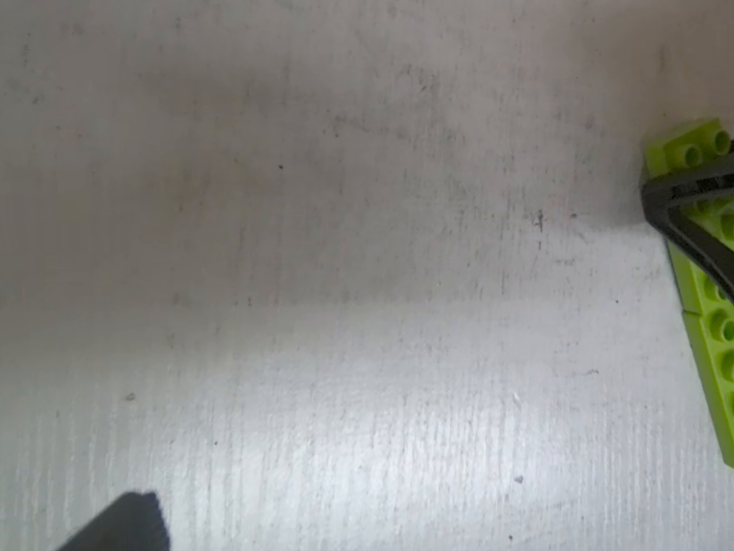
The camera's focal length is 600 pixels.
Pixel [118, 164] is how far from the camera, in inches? 6.6
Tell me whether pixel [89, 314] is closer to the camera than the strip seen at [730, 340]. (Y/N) Y
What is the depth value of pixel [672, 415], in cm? 22.3
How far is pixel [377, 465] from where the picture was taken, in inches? 7.7
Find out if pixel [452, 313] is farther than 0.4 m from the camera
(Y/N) N
